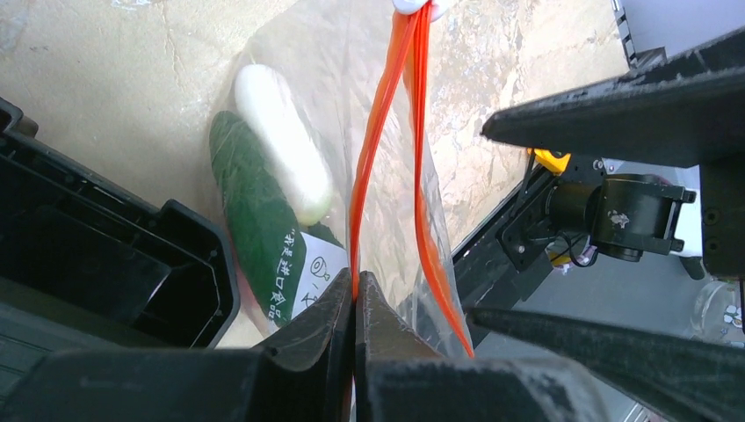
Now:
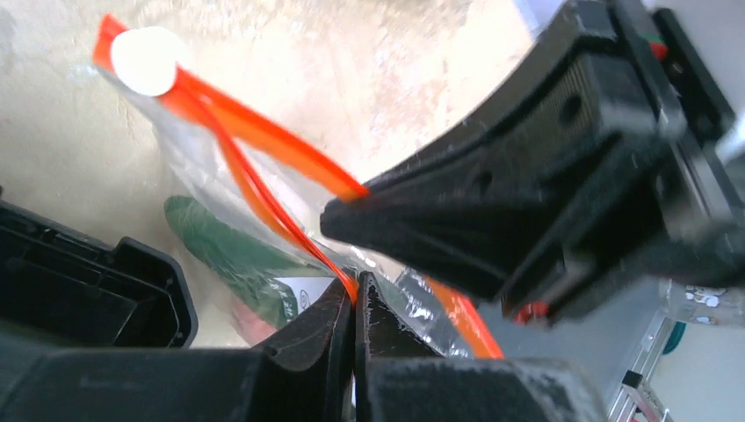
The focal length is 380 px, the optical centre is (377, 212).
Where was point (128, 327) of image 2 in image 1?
[160, 294]
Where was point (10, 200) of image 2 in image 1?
[42, 140]
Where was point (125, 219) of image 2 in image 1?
[163, 173]
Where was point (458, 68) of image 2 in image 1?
[532, 44]
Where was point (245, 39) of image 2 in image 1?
out of view
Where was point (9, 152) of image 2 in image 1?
[44, 84]
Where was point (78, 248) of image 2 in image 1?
[118, 206]
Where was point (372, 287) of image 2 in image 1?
on the gripper
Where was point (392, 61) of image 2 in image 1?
[464, 29]
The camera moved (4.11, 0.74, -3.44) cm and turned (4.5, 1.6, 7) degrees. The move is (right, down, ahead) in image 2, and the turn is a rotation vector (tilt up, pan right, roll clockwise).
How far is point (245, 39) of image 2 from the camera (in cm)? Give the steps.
Same point in image 1: out of view, so can't triangulate
Depth ≈ 36.9 cm
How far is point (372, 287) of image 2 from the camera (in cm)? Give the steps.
Same point in image 1: it moves with the camera, so can't triangulate
Depth ≈ 12.0 cm
